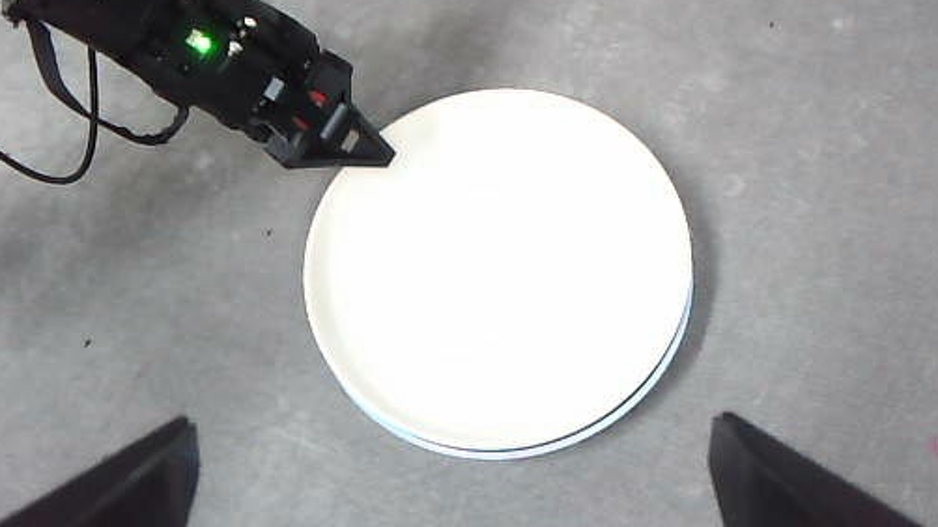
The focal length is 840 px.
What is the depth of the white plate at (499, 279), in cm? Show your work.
Physical span ≈ 20.3 cm
Opposite edges: (328, 360), (672, 188)
Apparent span = √((672 − 328)² + (360 − 188)²) = 385 px
Distance = focal length × physical span / apparent span = 840 × 20.3 / 385 = 44.3 cm
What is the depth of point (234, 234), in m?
0.514
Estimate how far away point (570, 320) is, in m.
0.439
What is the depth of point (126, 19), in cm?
35.8
